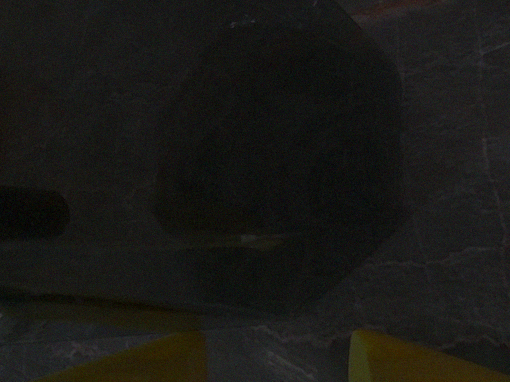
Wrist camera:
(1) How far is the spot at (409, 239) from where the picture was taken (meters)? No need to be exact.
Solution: 0.10 m.
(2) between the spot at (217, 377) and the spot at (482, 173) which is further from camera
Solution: The spot at (217, 377).
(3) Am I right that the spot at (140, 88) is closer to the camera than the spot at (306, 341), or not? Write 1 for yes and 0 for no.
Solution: 0
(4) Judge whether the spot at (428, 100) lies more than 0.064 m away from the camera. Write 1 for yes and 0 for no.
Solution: 1
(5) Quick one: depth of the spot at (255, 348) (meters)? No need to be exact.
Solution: 0.12 m.
